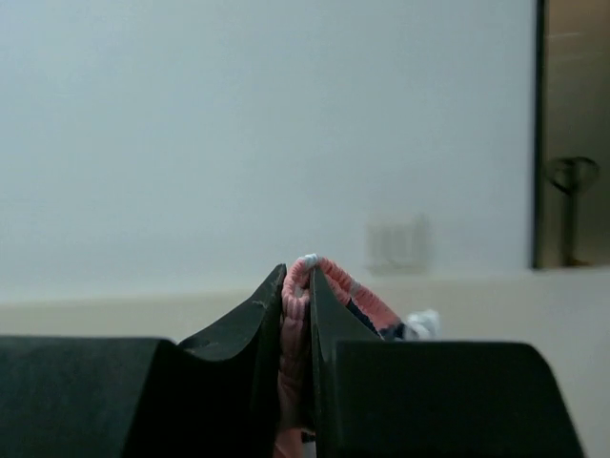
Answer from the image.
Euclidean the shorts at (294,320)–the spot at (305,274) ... 2.6 centimetres
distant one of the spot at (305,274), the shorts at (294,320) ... the spot at (305,274)
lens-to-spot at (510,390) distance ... 3.1 centimetres
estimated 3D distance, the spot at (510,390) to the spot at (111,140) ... 66.6 centimetres
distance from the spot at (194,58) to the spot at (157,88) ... 7.4 centimetres
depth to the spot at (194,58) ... 56.0 centimetres
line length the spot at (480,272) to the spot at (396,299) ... 14.9 centimetres
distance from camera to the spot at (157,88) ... 57.0 centimetres
